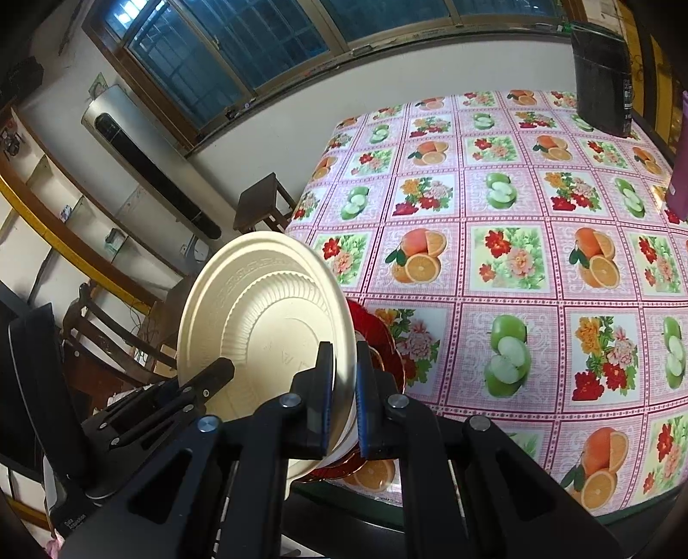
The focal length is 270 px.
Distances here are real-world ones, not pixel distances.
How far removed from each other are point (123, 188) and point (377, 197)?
6.891ft

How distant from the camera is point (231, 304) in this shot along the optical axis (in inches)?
7.14

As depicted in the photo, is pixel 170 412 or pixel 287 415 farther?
pixel 170 412

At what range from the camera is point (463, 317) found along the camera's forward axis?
264 mm

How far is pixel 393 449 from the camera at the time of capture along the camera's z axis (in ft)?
0.209

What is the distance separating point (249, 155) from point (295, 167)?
34.6 centimetres

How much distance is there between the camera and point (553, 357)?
0.629 feet

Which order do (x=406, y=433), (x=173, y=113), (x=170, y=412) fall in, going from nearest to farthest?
1. (x=406, y=433)
2. (x=170, y=412)
3. (x=173, y=113)

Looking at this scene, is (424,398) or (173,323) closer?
(424,398)

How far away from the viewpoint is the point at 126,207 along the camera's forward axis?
1.466m

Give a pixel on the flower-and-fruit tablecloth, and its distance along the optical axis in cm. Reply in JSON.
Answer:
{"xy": [516, 258], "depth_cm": 26.4}

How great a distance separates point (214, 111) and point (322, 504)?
217.4 centimetres

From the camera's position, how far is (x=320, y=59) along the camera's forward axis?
104.7cm

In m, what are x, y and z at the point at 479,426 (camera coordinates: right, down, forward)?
(0.041, 0.043, 0.063)

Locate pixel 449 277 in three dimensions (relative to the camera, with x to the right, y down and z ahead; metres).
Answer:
(0.129, -0.007, 0.296)

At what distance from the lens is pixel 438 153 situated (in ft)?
1.396

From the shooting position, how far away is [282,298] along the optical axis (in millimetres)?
177

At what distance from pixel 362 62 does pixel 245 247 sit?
132.2cm
